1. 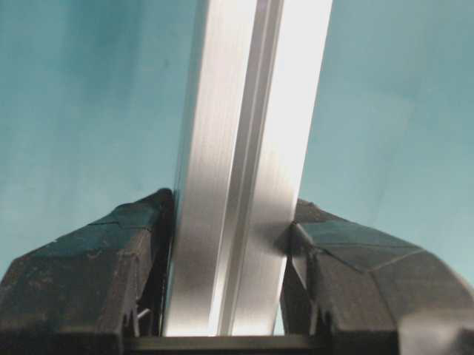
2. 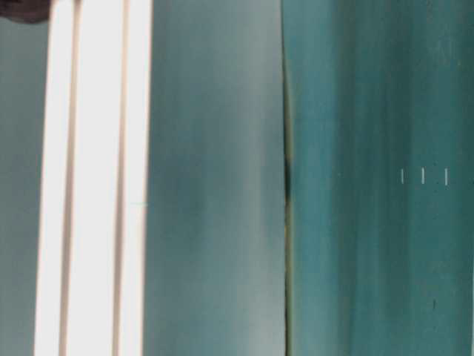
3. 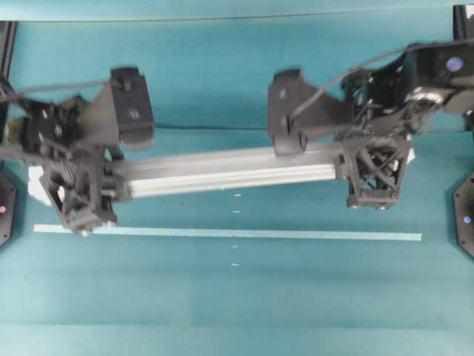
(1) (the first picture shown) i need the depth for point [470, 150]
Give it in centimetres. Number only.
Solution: 37.0
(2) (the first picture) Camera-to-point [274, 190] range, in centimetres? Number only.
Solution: 11.9
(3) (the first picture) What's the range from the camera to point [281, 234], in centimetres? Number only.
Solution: 12.1
